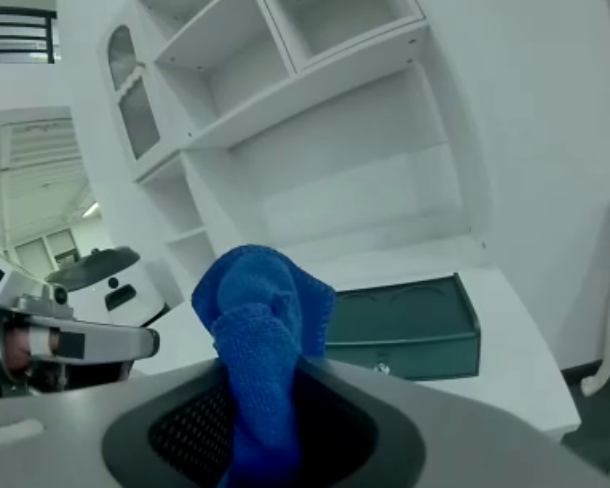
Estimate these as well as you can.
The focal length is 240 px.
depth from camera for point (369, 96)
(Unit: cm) 64.5 cm from the camera.
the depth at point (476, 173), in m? That's 0.442 m.
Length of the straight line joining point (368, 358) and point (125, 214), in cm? 159.5 cm
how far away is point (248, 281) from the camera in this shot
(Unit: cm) The camera is 11.2 cm from point (248, 281).
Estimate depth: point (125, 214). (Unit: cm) It's roughly 127.6 cm from the lens.
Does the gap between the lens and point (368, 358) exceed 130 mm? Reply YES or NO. YES.
